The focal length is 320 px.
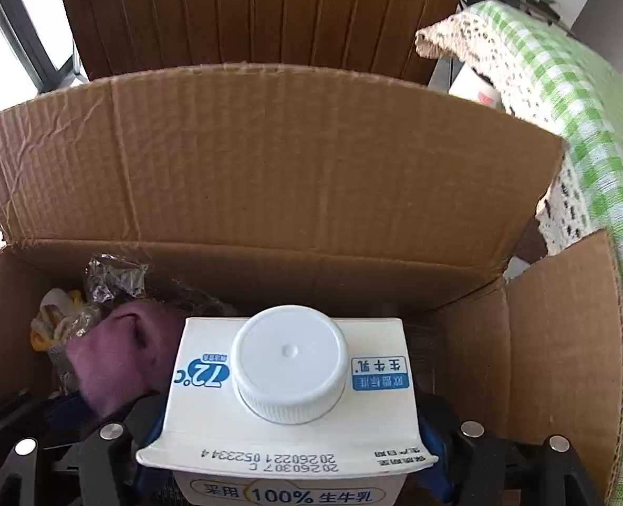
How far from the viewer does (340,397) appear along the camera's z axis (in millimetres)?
80

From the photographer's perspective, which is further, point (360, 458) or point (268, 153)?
point (268, 153)

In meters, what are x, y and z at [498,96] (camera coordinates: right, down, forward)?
(0.128, -0.109, 0.175)

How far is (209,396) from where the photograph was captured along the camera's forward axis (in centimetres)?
7.9

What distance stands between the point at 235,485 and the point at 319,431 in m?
0.029

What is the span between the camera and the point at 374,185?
12.2 cm

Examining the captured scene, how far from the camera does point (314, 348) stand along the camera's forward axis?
0.080m

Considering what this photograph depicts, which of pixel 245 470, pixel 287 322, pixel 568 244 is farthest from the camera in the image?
pixel 568 244

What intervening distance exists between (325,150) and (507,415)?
0.152 meters

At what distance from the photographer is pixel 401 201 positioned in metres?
0.126

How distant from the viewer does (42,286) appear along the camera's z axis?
170mm

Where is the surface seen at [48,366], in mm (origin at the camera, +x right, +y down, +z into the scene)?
(-195, 79, 169)

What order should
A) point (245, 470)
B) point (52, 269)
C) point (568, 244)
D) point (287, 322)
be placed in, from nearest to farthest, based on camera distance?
1. point (245, 470)
2. point (287, 322)
3. point (568, 244)
4. point (52, 269)

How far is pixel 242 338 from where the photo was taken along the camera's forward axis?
3.21 inches

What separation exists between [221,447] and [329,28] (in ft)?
1.104

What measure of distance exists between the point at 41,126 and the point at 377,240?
15.9cm

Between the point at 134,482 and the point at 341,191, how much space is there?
0.117 m

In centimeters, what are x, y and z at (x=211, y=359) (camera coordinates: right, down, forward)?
(-2.9, 3.1, 8.7)

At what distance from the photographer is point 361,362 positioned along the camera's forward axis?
88mm

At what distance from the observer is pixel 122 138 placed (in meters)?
0.105

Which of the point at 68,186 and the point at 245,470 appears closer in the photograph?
the point at 245,470

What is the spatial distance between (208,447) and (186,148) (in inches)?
3.96
